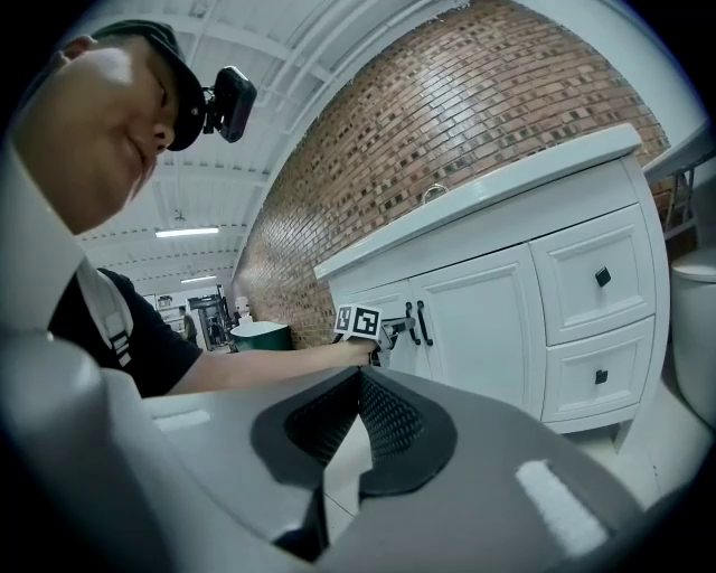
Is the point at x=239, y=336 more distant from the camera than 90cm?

yes

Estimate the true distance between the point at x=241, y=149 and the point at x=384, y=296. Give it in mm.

about 2657mm

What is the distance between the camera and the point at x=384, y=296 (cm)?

about 49.9cm

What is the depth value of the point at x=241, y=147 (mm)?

about 1552mm

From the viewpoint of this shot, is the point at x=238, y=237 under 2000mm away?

no

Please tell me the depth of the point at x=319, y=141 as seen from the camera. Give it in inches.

about 50.5in

